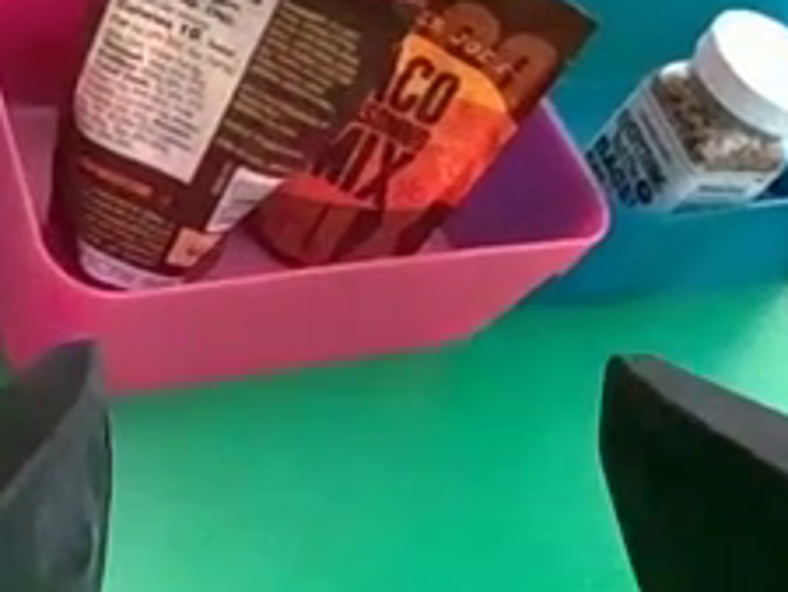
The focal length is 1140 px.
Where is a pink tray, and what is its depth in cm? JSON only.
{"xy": [271, 317], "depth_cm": 31.1}
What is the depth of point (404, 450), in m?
0.354
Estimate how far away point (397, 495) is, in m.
0.343
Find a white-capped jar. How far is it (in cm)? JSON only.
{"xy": [691, 145], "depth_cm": 37.3}
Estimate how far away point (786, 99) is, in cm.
35.5
